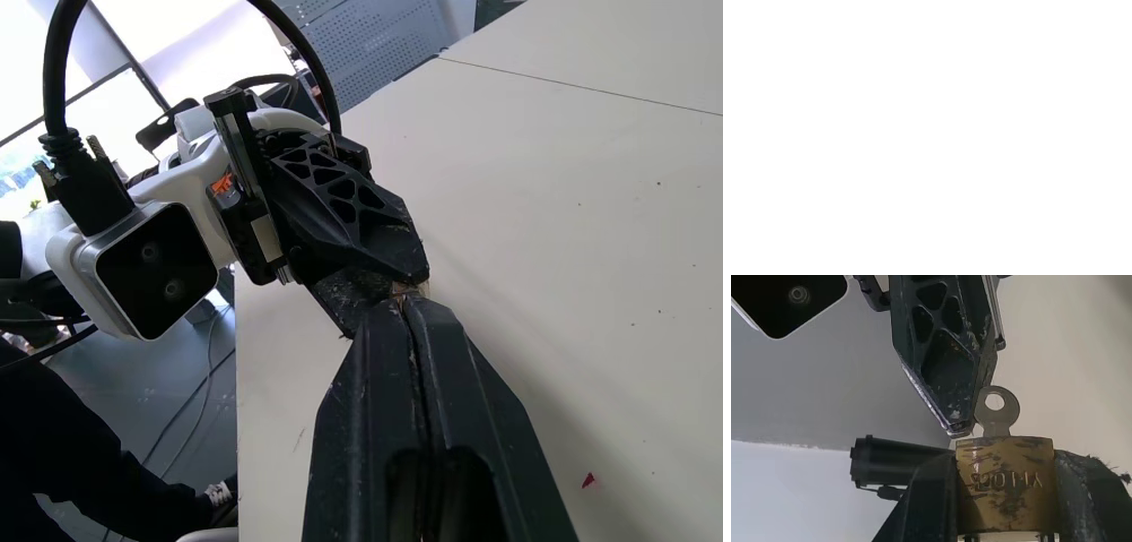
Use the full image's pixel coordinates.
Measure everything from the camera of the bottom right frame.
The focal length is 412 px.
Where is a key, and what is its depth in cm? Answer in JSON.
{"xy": [993, 412], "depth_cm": 10.0}
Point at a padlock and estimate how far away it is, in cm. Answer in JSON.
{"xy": [1004, 487], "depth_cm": 8.9}
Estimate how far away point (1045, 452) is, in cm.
9.5
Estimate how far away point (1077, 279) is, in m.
0.348
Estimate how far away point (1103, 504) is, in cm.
7.1
